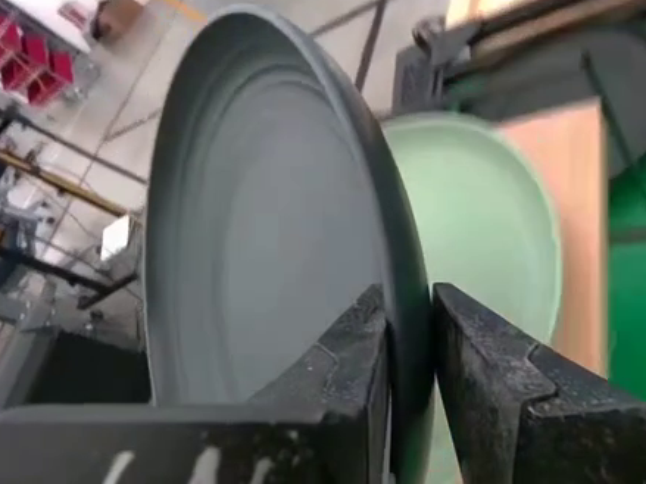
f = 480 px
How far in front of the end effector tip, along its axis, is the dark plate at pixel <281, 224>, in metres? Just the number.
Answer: 0.061
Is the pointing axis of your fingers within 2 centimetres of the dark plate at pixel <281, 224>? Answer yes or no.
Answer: no
